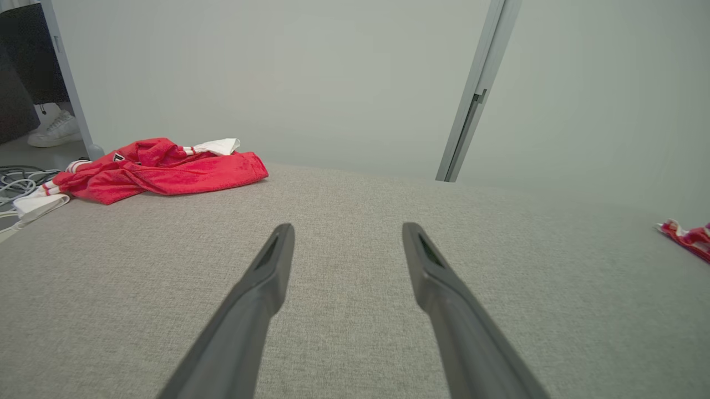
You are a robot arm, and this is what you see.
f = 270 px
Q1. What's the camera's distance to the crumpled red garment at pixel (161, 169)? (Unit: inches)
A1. 13 inches.

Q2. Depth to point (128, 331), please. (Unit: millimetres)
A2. 182 millimetres.

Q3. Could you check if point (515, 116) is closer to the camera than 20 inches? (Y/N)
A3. N.

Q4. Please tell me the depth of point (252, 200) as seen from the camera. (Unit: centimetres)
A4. 34 centimetres.

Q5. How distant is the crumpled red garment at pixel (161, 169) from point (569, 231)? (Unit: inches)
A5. 21 inches.

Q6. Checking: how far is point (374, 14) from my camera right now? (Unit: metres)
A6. 0.58 metres.

